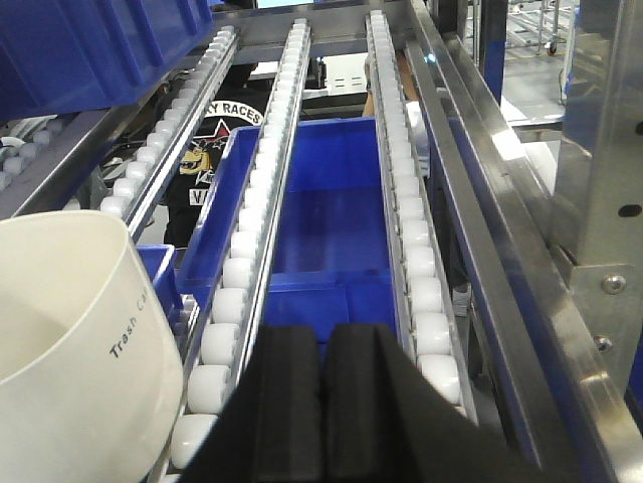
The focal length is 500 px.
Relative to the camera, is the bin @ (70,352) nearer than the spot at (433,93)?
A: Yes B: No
A
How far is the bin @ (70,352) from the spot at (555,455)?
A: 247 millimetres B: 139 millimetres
A
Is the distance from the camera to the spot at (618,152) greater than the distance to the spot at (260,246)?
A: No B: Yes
A
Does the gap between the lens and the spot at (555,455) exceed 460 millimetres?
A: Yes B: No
B
